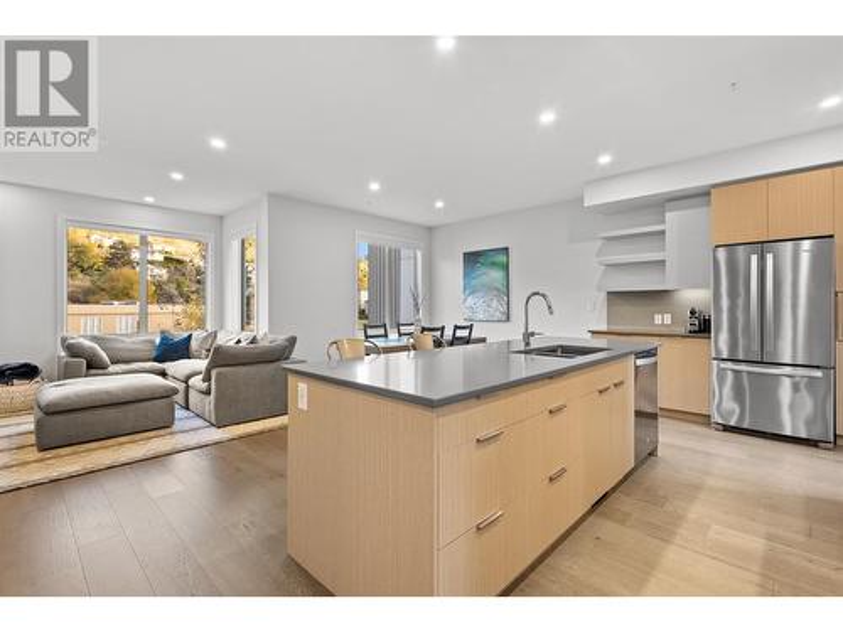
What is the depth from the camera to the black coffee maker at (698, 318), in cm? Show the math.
Edges: (695, 307), (695, 333)
Real size parallel to the image plane ≈ 29.6 cm
Size in pixels = 333 - 307 = 26 px
Focal length ≈ 410 px
Depth = focal length × real size / size in pixels = 410 × 29.6 / 26 = 466.8 cm
